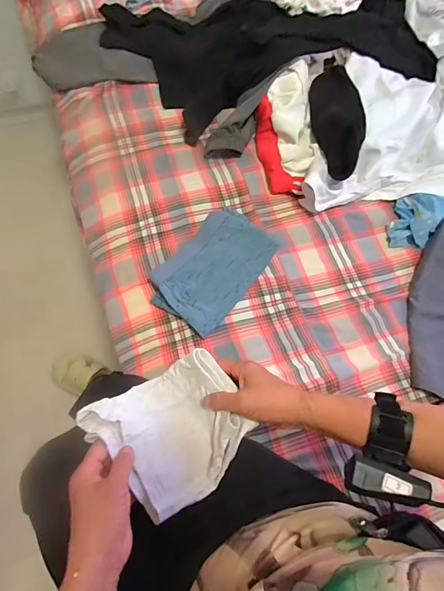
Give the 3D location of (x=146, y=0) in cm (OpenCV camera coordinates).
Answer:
(-19.5, -74.2, 84.3)

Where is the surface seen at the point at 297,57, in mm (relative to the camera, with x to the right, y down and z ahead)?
(157, -498, 715)

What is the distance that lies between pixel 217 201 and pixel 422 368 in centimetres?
46.6

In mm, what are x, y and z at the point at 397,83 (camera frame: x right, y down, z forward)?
(376, -456, 744)

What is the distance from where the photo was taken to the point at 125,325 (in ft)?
1.82

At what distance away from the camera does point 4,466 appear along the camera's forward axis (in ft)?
2.86

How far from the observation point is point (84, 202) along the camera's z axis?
2.079 ft

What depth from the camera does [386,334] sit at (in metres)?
0.58

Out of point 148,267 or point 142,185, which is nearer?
point 148,267

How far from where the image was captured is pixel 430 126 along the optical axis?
67.1 centimetres

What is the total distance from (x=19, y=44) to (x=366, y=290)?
1296mm

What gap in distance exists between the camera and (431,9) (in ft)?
2.88

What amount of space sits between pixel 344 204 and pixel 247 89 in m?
0.32

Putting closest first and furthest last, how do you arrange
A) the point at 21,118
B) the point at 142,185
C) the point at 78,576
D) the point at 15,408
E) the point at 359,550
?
the point at 78,576 → the point at 359,550 → the point at 142,185 → the point at 15,408 → the point at 21,118

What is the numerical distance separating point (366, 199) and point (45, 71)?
30.16 inches

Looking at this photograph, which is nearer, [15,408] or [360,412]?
[360,412]

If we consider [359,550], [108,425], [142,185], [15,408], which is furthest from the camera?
[15,408]

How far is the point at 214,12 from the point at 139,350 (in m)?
0.83

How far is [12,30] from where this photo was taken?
40.09 inches

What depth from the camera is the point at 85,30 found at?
792 millimetres

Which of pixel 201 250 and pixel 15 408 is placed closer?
pixel 201 250

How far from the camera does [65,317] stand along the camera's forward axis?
1.02 m

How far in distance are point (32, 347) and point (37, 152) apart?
0.79m
